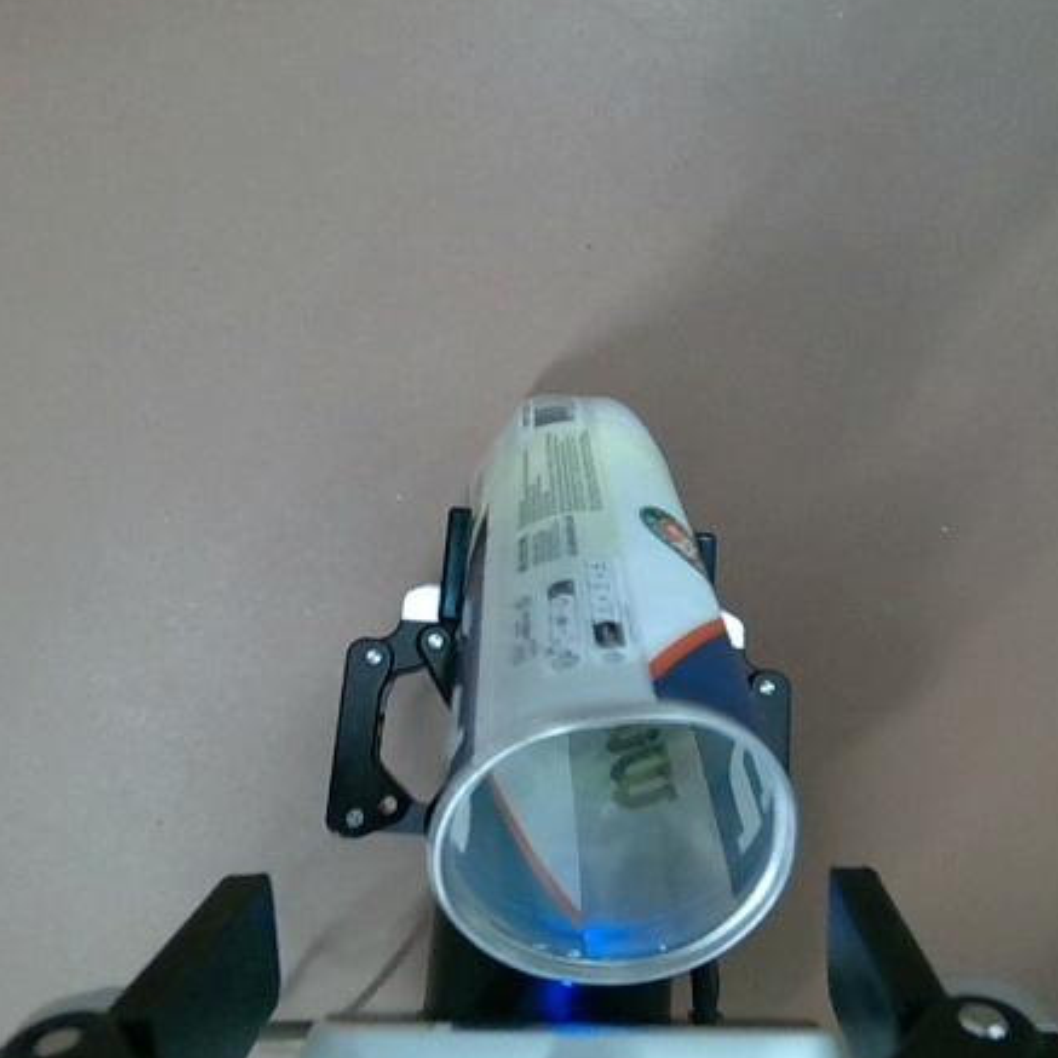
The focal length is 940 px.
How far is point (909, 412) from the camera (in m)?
0.378
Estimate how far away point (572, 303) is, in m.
0.358
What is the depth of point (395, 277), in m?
0.352
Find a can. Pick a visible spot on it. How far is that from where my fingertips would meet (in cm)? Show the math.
Where the fingertips would meet: at (553, 887), depth ≈ 16.4 cm
Can: at (613, 834), depth ≈ 20.9 cm
Forward = object depth − fingertip depth = 20.9 − 16.4 = 4.5 cm
Right of the fingertips ≈ 1.0 cm
Down from the fingertips ≈ 0.4 cm
Distance = √(forward² + right² + down²) = √(4.5² + 1.0² + 0.4²) = 4.6 cm
